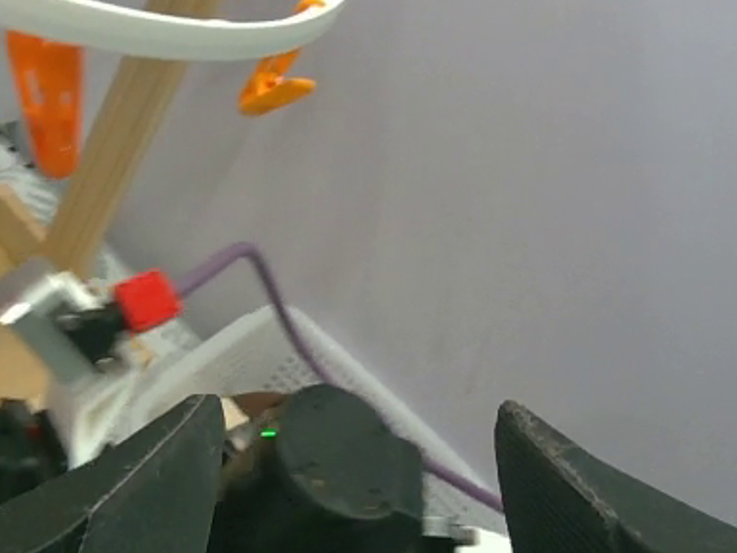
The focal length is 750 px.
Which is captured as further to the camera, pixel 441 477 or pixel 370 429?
pixel 441 477

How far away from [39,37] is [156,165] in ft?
1.91

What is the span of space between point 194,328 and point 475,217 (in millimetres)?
351

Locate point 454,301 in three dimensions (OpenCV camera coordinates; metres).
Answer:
(0.081, 0.024, 0.714)

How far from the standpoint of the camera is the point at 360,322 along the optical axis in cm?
77.0

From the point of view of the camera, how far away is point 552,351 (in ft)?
2.25

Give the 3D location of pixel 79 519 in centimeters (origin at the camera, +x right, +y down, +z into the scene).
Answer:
(-3.3, 2.8, 8.3)

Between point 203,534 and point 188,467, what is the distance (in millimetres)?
17

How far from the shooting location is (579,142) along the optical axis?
2.020 ft

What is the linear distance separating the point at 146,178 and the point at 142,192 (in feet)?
0.06

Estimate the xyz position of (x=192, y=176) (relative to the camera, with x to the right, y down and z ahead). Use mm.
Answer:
(-188, -106, 808)

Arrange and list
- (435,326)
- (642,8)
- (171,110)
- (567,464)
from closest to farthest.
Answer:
(567,464)
(642,8)
(435,326)
(171,110)

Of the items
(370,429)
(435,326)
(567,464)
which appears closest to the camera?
(567,464)

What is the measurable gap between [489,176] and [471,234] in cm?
5.5

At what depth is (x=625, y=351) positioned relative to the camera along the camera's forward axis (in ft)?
2.15

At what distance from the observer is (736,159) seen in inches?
22.32

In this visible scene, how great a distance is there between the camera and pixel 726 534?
80mm

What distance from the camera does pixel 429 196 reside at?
0.69 meters

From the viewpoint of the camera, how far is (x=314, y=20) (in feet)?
1.12

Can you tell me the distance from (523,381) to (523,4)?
33.1 cm

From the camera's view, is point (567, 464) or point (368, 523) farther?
point (368, 523)

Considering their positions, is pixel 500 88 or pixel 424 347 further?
pixel 424 347

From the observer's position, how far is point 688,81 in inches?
22.26
